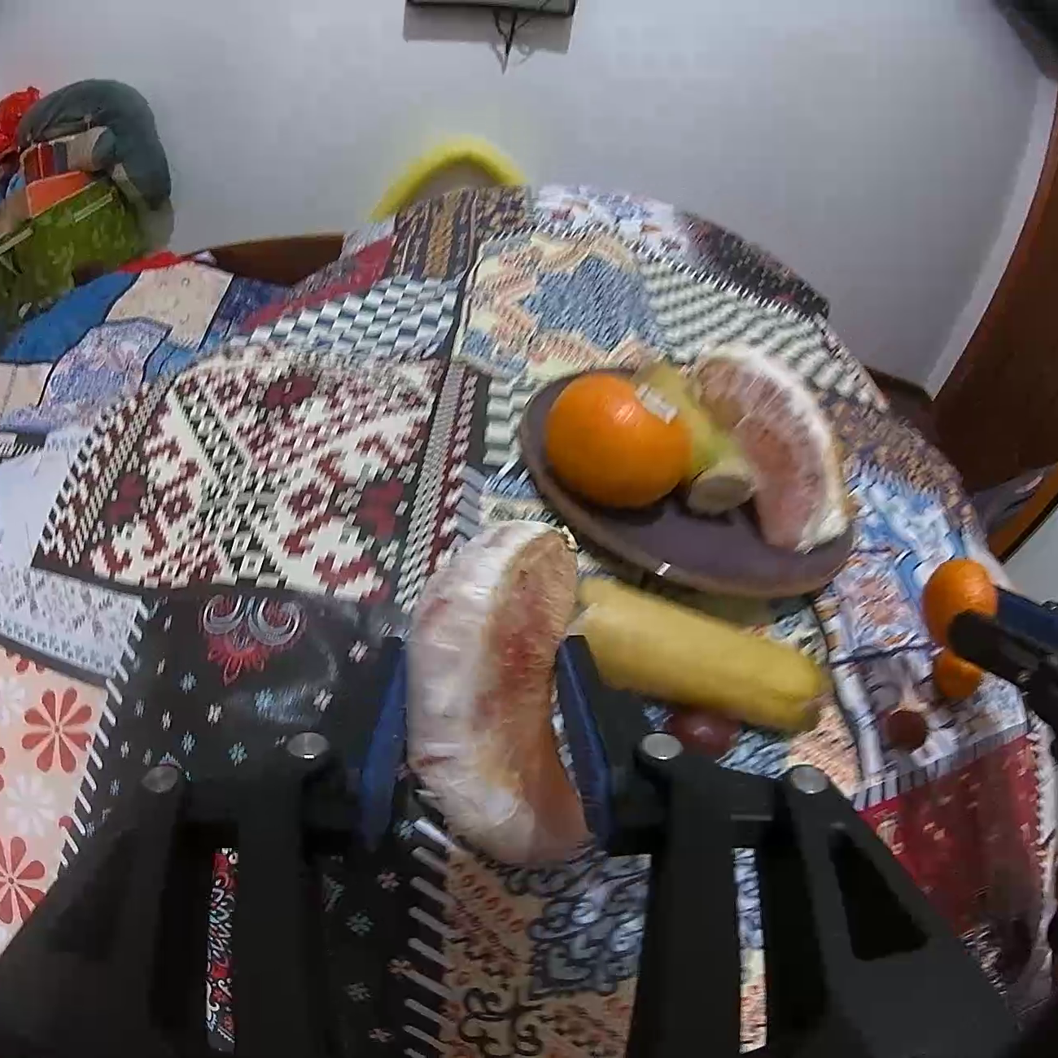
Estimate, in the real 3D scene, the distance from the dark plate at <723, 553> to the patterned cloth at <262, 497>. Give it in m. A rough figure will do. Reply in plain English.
Straight-line distance, the dark plate at <723, 553> to the patterned cloth at <262, 497>: 0.21 m.
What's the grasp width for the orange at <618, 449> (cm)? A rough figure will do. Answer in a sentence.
Measured across, the orange at <618, 449> comes to 6 cm.
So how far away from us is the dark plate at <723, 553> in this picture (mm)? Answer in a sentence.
The dark plate at <723, 553> appears at a camera distance of 218 mm.
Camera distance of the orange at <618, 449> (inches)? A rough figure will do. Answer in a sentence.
In this image, the depth of the orange at <618, 449> is roughly 8 in.
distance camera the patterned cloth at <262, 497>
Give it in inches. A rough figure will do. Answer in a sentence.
The z-distance from the camera to the patterned cloth at <262, 497> is 8 in.
